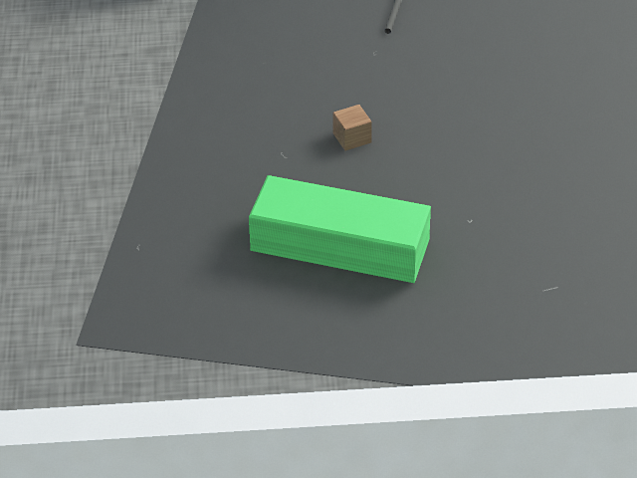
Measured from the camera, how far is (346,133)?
3.891 feet

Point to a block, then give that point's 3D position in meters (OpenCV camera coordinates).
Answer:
[339,228], at (0.014, -0.007, 1.094)

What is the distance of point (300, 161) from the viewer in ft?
3.90

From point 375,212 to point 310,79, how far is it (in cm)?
18.5

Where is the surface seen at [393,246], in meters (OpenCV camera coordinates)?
(0.048, 0.005, 1.086)

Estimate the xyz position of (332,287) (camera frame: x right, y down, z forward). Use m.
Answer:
(0.009, 0.031, 1.105)

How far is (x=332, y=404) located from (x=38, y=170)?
478 mm

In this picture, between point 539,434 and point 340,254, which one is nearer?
point 539,434

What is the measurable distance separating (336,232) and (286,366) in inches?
3.80

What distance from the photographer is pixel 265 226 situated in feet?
3.63

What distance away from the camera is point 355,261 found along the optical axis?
110.5 centimetres

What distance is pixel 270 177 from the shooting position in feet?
3.70

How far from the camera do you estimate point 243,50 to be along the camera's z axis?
1.28 meters

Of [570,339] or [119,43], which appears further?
[119,43]

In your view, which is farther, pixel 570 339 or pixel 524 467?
pixel 570 339

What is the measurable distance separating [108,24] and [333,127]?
0.710ft

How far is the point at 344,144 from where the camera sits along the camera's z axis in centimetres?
119.3

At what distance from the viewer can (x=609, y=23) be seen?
129.6cm
